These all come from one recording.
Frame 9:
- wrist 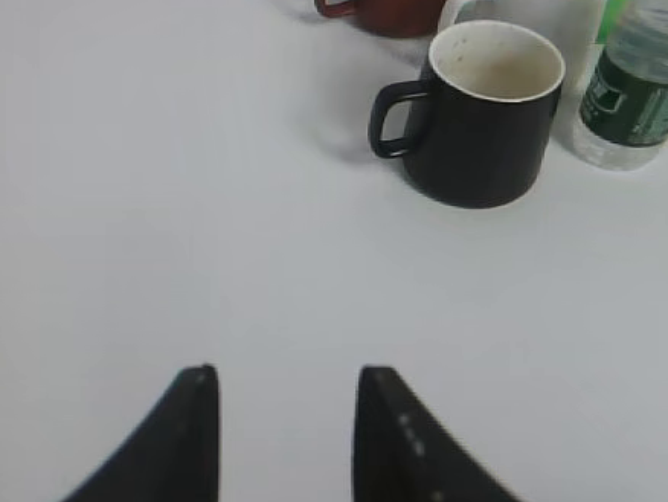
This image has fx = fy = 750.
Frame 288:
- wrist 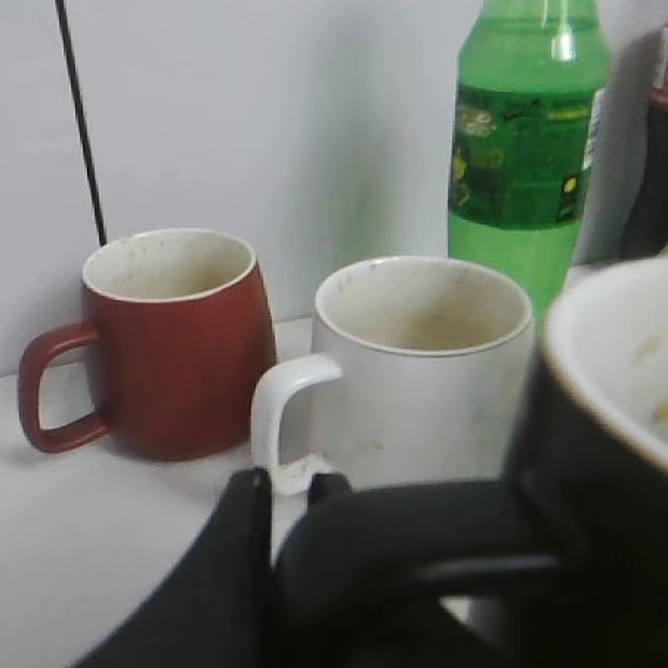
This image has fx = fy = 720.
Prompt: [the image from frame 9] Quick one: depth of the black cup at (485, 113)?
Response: Around 0.431m

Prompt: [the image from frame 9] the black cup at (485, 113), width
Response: Around 0.103m

